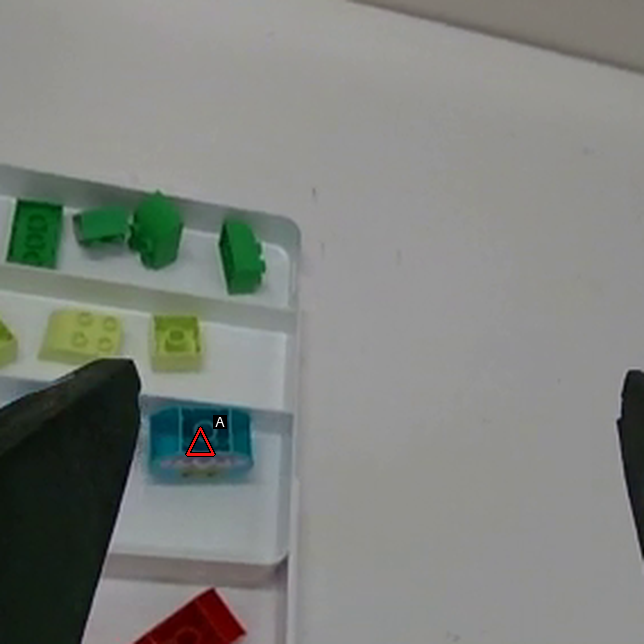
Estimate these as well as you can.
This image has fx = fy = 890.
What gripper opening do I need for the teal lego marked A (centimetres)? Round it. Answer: 6
